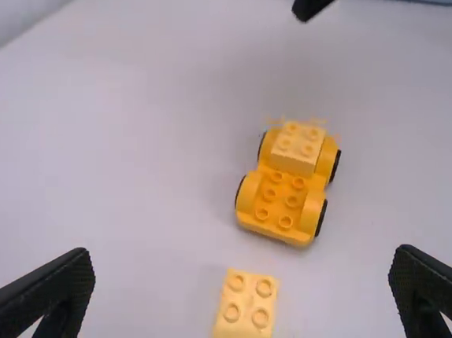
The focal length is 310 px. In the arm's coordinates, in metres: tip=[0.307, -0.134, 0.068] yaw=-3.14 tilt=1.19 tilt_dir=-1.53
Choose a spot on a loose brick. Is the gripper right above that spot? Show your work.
Loose brick: pixel (246, 307)
Where the gripper would land: (258, 327)
Offset right in the picture ~ -0.007 m
Offset up in the picture ~ 0.011 m
Picture right, in the arm's axes = (cos(yaw), sin(yaw)) = (cos(-3.14), sin(-3.14)) = (-1.000, -0.002)
Picture up, in the arm's axes = (-sin(yaw), cos(yaw)) = (0.002, -1.000)
Move = offset right * picture right + offset up * picture up = -0.007 * (-1.000, -0.002) + 0.011 * (0.002, -1.000) = (0.007, -0.011) m
New position = tip + move = (0.307, -0.134) + (0.007, -0.011) = (0.314, -0.145) m
Length of the move = sqrt(0.007**2 + (-0.011)**2) = 0.013 m
Lined up (within 0.02 m)? 0.013 < 0.02, so yes
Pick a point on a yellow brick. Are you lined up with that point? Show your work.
Yellow brick: pixel (298, 148)
Where the gripper would land: (258, 327)
Offset right in the picture ~ 0.032 m
Offset up in the picture ~ 0.107 m
Picture right, in the arm's axes = (cos(yaw), sin(yaw)) = (cos(-3.14), sin(-3.14)) = (-1.000, -0.002)
Picture up, in the arm's axes = (-sin(yaw), cos(yaw)) = (0.002, -1.000)
Move = offset right * picture right + offset up * picture up = 0.032 * (-1.000, -0.002) + 0.107 * (0.002, -1.000) = (-0.032, -0.107) m
New position = tip + move = (0.307, -0.134) + (-0.032, -0.107) = (0.275, -0.241) m
Length of the move = sqrt((-0.032)**2 + (-0.107)**2) = 0.112 m
Lined up (within 0.02 m)? 0.112 >= 0.02, so no
